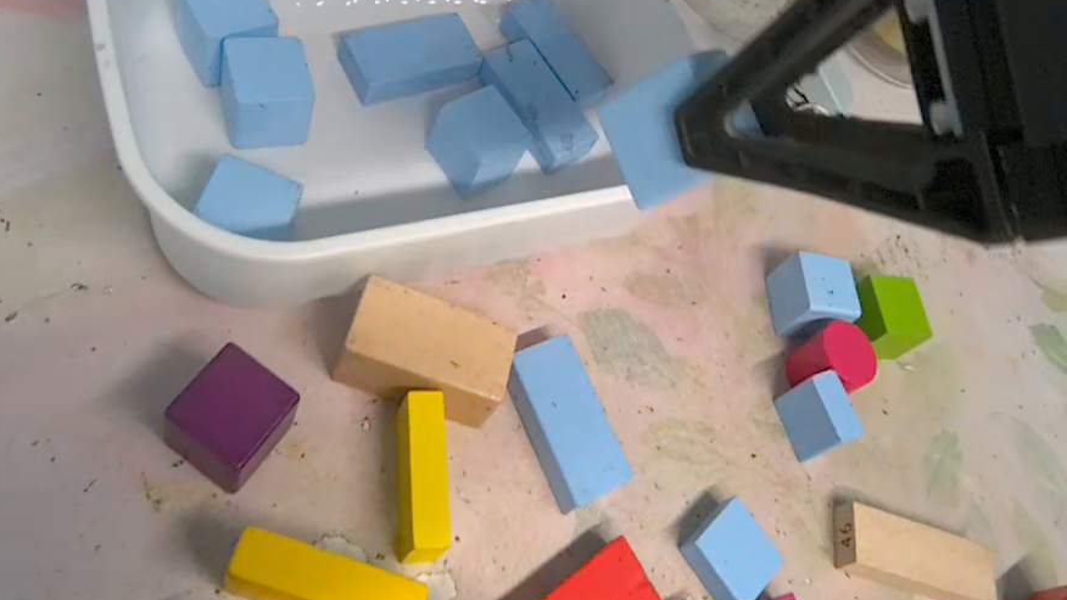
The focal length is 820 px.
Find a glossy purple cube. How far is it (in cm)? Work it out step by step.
Position in the image: (232, 414)
Edge pixels: (189, 382), (270, 450)
Size in the image = √((270 − 189)² + (450 − 382)²) = 106 px
Physical size ≈ 3.2 cm
Depth = focal length × physical size ÷ size in the image = 820 × 3.2 ÷ 106 = 24.8 cm
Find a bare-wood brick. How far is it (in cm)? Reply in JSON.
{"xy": [426, 347], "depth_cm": 29.5}
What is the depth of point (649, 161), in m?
0.190
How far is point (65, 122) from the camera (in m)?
0.312
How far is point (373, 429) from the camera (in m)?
0.301
